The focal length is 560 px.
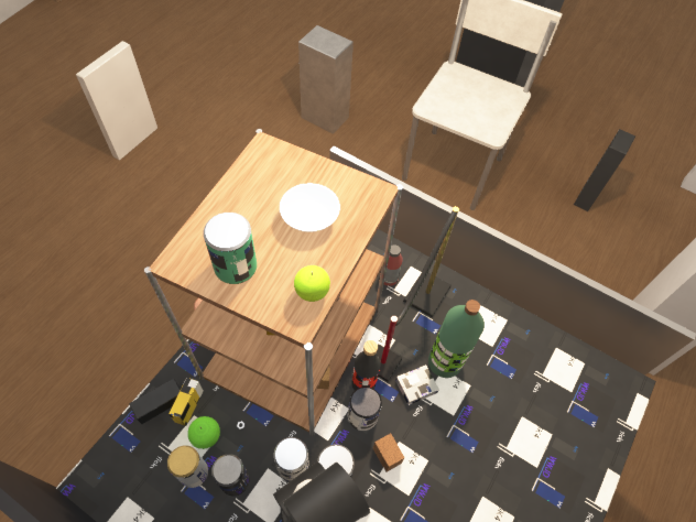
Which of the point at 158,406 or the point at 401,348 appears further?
the point at 401,348

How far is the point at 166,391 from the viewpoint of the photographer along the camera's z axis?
4.354ft

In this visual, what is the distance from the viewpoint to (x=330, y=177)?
1.083 metres

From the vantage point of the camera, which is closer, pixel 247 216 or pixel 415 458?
pixel 247 216

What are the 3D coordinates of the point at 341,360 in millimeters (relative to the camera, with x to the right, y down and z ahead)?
(-15, 253, 1417)

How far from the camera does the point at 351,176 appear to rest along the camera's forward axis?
1086mm

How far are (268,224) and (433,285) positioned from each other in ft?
2.189

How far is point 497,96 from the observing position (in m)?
2.590

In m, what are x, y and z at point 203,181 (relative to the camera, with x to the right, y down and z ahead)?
(-0.731, -0.404, 2.841)

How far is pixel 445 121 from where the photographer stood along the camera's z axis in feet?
8.165

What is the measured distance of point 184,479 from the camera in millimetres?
1175

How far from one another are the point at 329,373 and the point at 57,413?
1.387m

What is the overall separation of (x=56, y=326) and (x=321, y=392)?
5.100ft

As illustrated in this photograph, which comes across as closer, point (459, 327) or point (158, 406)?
point (459, 327)

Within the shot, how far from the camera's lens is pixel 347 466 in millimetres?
1262

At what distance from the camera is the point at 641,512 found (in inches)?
82.03

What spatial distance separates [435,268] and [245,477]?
2.197 ft

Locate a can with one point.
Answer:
(230, 248)

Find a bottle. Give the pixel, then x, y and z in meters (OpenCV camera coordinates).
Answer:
[393, 265], at (0.121, 0.013, 1.473)
